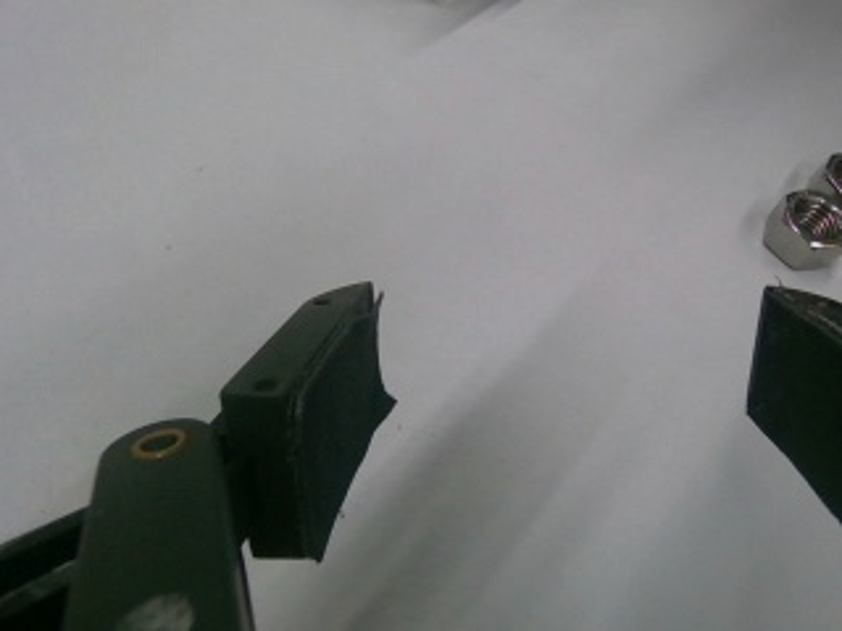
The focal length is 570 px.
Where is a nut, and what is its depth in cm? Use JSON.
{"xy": [809, 232], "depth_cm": 16.3}
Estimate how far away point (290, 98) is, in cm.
18.2
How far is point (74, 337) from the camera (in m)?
0.138
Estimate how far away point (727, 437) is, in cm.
14.6
